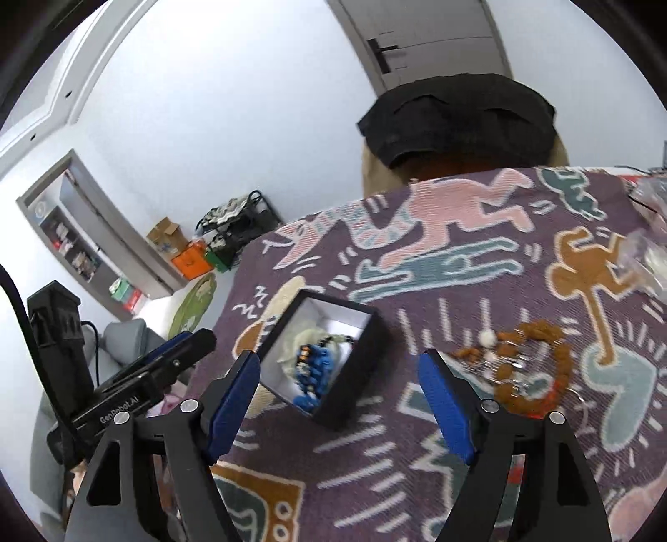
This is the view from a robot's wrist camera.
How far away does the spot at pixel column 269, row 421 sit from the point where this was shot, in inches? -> 10.4 inches
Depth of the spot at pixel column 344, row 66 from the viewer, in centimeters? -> 106.2 centimeters
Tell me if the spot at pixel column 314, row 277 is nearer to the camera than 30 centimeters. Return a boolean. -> false
